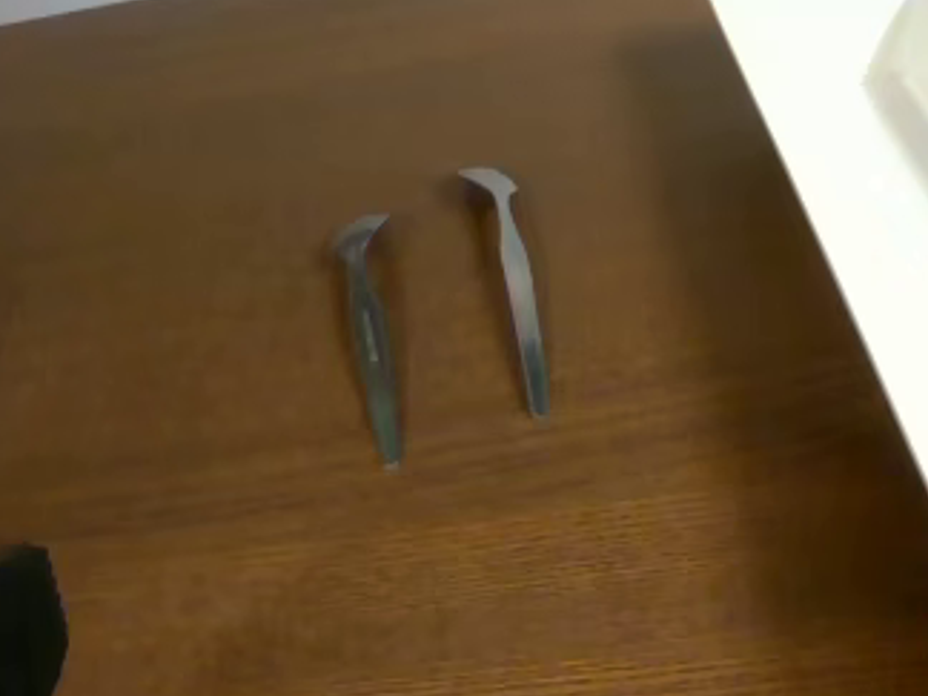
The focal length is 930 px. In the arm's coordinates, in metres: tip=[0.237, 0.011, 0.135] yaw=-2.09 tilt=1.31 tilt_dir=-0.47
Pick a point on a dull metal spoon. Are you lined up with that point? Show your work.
Dull metal spoon: pixel (353, 239)
Spot straight below the gripper: below the image
Error right in the image ≈ -0.087 m
Error up in the image ≈ 0.238 m
Image right, in the arm's axes = (cos(yaw), sin(yaw)) = (cos(-2.09), sin(-2.09)) = (-0.496, -0.868)
Image up, in the arm's axes = (-sin(yaw), cos(yaw)) = (0.868, -0.496)
Move = error right × image right + error up × image up = -0.087 × (-0.496, -0.868) + 0.238 × (0.868, -0.496) = (0.250, -0.043) m
Goal = tip + move = (0.237, 0.011) + (0.250, -0.043) = (0.487, -0.032) m
Distance to move = √(0.250² + (-0.043)²) = 0.254 m
Lined up (within 0.02 m)? 0.254 ≥ 0.02, so no
